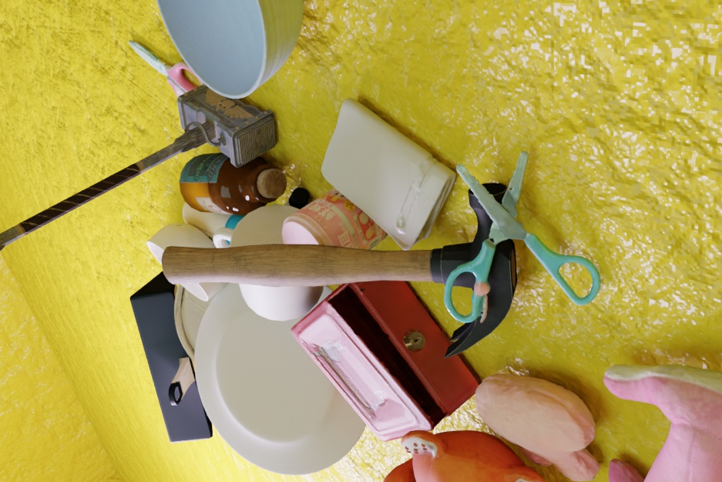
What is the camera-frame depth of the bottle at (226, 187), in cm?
75.9
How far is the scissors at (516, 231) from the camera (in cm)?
49.0
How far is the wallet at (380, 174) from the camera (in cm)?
58.3
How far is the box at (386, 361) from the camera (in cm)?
69.5
